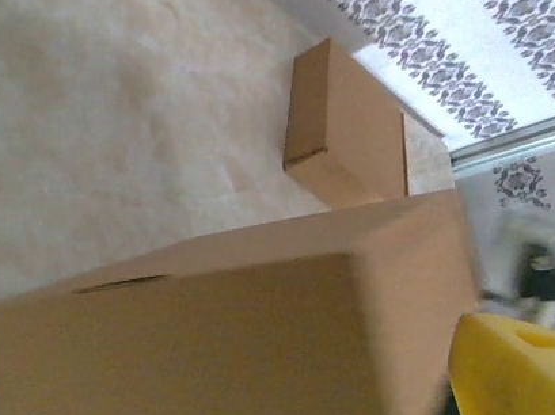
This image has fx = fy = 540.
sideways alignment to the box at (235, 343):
0.2 in to the right
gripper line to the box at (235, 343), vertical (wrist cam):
1.6 in down
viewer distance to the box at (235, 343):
5.7 in
